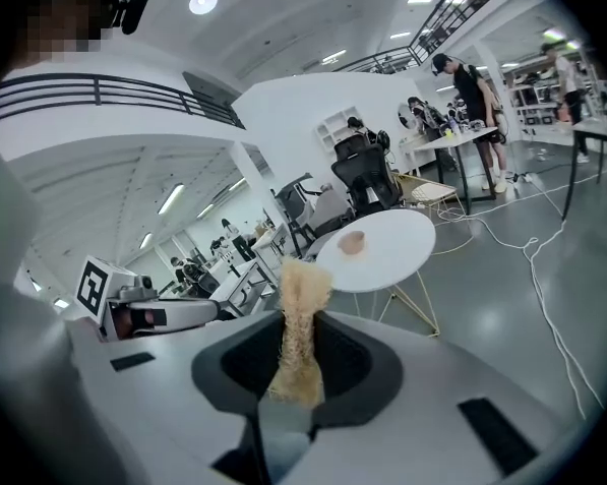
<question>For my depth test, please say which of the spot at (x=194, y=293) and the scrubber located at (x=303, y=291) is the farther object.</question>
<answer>the spot at (x=194, y=293)</answer>
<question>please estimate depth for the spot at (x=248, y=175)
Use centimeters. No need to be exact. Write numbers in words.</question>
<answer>two hundred seventy-five centimetres</answer>
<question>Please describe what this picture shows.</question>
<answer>The picture shows a wide-angle view from a gripper holding a tan, fuzzy object in a large, bright workspace with a round white table, office chairs, desks, cables on the grey floor and people standing in the background.</answer>
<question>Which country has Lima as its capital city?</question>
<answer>Lima is the capital city of Peru.</answer>
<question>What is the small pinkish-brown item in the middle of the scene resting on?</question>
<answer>It is resting on a round white table.</answer>
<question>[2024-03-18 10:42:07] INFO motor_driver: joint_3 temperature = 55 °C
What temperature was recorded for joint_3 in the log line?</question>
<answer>55 °C</answer>
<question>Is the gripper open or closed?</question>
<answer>The gripper is closed around a tan, fuzzy object.</answer>
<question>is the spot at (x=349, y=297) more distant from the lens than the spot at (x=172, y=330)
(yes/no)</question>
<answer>yes</answer>
